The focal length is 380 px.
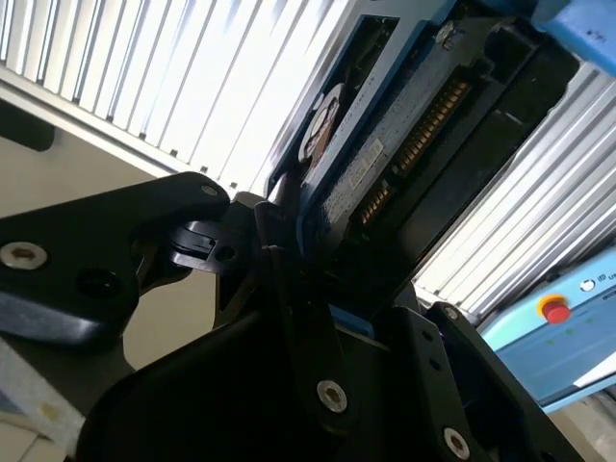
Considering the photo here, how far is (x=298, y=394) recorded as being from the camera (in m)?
0.065

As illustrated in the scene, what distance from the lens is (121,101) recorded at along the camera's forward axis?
1.435 feet

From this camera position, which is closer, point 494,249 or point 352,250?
point 352,250

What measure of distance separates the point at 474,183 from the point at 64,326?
90mm

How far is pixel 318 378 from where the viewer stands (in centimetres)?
7.0

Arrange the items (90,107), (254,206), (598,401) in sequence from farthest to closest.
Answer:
(598,401)
(90,107)
(254,206)

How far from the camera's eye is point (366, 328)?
110 mm

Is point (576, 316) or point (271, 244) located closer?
point (271, 244)

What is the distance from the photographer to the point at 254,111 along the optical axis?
432 millimetres

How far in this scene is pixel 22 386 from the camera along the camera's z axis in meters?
0.061

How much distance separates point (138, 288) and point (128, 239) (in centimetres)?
1.4

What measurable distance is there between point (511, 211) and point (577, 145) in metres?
0.099

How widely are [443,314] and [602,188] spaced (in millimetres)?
455

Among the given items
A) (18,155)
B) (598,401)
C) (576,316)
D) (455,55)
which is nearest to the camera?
(455,55)

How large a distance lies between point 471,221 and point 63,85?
20.25 inches

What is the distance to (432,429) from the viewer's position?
0.233ft

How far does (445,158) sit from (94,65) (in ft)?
1.493

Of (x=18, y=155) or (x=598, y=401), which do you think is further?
(x=18, y=155)

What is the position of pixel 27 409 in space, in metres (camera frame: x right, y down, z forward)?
(-0.045, 0.029, 0.061)

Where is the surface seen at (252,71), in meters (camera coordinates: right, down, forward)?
(-0.058, -0.171, 0.412)

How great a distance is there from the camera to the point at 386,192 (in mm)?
101

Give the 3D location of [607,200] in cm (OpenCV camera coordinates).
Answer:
(36.4, -3.5, 45.5)

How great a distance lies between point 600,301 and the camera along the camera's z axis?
1.573 ft
